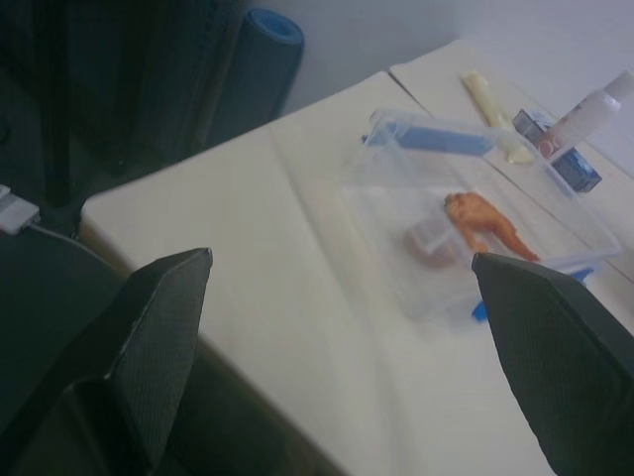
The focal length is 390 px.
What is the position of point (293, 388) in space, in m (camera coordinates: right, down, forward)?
(-0.012, 0.075, 0.195)

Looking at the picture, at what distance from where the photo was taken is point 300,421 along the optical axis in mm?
187

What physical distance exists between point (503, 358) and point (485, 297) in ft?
0.054

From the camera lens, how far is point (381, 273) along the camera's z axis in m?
0.268

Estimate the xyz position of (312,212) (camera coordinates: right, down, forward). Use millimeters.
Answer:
(-3, -19, 279)

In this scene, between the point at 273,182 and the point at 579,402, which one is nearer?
the point at 579,402

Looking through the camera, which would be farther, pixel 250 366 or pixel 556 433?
pixel 250 366

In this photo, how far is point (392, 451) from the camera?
192mm

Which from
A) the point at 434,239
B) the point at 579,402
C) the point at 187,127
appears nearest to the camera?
the point at 579,402

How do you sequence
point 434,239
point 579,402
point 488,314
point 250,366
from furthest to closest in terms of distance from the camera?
point 434,239
point 250,366
point 488,314
point 579,402

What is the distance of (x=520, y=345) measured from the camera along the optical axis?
0.263 feet

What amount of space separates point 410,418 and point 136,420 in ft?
0.590

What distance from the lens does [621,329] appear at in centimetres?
6.3

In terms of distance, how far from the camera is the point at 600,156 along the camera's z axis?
2.074ft

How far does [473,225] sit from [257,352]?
8.77 inches

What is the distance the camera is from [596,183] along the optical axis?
1.821ft

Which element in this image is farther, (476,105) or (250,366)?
(476,105)

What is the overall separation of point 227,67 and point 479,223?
0.854 meters

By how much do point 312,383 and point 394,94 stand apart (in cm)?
36.1

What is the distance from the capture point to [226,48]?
955 millimetres

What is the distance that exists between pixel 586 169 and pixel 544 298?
552 millimetres

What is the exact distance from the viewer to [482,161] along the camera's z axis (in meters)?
0.407

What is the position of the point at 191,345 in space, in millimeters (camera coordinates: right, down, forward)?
(-28, 24, 87)
